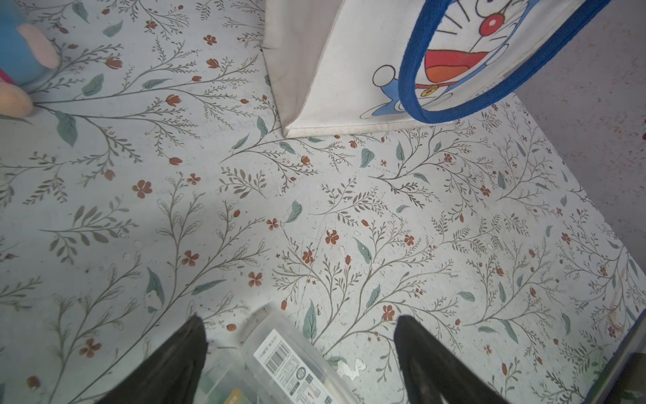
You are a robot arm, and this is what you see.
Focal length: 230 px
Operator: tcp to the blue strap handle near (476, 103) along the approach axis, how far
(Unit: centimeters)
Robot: Approx. 21.1 centimeters.
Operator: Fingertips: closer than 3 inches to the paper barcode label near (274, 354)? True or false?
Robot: False
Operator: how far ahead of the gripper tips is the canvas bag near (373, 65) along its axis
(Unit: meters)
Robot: The canvas bag near (373, 65) is 0.184 meters ahead.
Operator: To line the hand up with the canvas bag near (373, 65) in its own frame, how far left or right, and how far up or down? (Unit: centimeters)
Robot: To line the gripper up with the canvas bag near (373, 65) in its own frame, it should move 6.3 centimeters to the right and 9.8 centimeters up.
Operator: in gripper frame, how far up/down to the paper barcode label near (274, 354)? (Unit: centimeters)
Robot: Move the gripper 10.1 centimeters down.
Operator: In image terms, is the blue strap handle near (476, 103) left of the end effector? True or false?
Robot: False
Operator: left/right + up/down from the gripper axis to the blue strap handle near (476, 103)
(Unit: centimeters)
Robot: You'd move 19.1 centimeters to the right and 6.4 centimeters up.
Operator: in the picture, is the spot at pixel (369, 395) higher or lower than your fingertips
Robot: The spot at pixel (369, 395) is lower in the picture.
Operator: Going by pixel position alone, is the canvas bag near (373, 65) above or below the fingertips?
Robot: In the picture, the canvas bag near (373, 65) is above the fingertips.
